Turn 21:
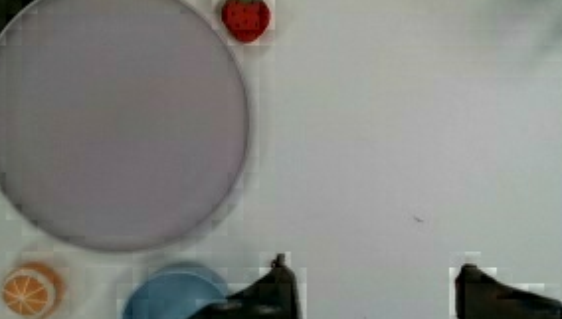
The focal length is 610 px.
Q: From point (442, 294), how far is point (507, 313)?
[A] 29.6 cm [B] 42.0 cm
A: B
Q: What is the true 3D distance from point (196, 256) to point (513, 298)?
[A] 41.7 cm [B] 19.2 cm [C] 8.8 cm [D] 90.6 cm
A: A
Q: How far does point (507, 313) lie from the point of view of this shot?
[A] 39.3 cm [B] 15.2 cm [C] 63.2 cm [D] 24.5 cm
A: B
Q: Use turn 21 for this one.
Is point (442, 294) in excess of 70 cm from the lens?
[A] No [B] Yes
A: A
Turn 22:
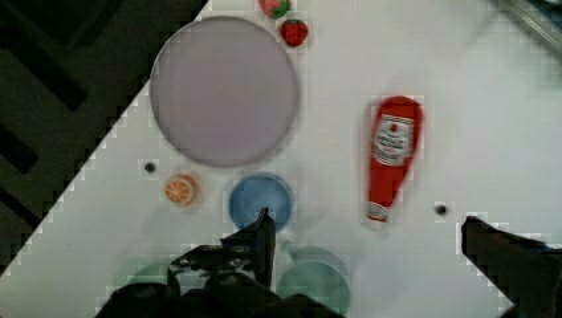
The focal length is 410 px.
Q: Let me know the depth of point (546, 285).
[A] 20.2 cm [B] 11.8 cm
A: B
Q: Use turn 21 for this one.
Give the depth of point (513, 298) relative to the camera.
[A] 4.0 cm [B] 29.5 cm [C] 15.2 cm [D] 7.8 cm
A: C
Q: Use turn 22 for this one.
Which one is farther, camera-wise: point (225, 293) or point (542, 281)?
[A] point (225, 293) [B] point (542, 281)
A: B
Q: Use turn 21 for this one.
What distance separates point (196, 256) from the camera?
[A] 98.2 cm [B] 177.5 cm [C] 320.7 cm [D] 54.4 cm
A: D
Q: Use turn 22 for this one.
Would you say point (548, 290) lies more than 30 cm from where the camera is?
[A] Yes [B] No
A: B
